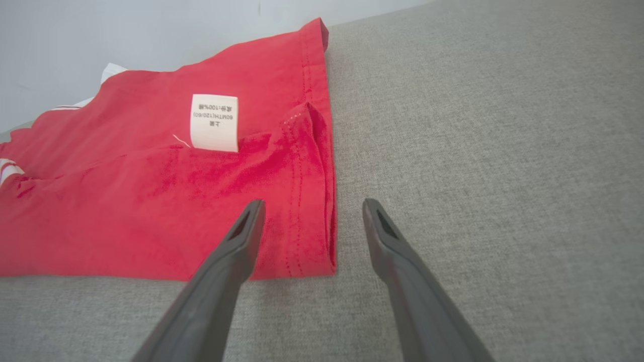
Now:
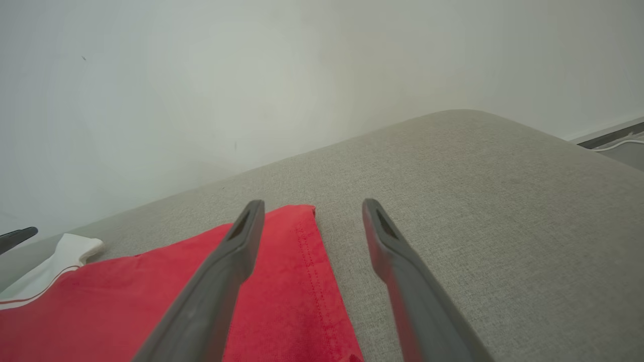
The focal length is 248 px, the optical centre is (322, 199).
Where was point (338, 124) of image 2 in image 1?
out of view
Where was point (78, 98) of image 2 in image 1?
out of view
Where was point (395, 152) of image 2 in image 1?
[500, 20]
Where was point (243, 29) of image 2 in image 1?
out of view
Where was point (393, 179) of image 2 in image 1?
[496, 59]
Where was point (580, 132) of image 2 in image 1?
out of view
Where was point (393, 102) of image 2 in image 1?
out of view
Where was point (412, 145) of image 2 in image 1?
[527, 12]
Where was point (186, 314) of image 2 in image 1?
on the gripper
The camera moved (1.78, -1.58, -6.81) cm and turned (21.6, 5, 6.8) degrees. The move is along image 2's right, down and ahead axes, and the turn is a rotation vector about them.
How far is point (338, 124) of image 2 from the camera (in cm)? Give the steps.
In image 1: out of view, so can't triangulate
Depth ≈ 51.1 cm
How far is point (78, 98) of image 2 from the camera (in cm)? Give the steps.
In image 1: out of view, so can't triangulate
Depth ≈ 42.5 cm
